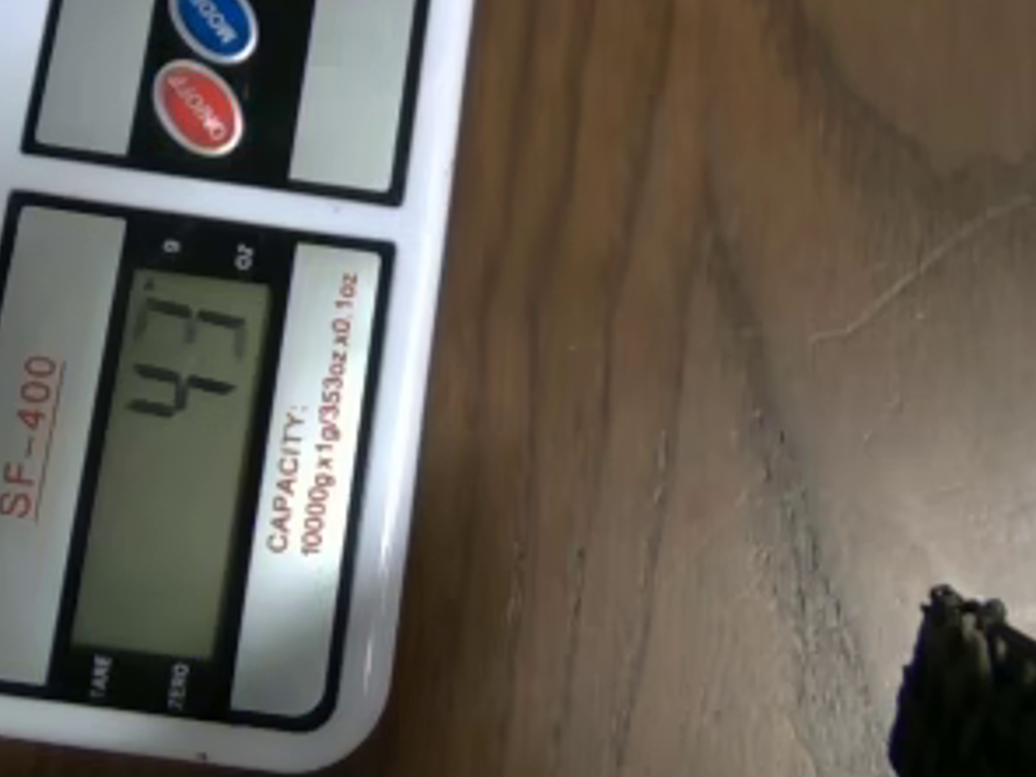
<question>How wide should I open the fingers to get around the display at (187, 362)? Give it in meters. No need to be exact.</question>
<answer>0.02 meters</answer>
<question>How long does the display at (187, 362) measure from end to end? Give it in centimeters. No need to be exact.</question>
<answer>5 centimeters</answer>
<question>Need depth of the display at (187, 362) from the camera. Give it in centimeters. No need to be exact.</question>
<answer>16 centimeters</answer>
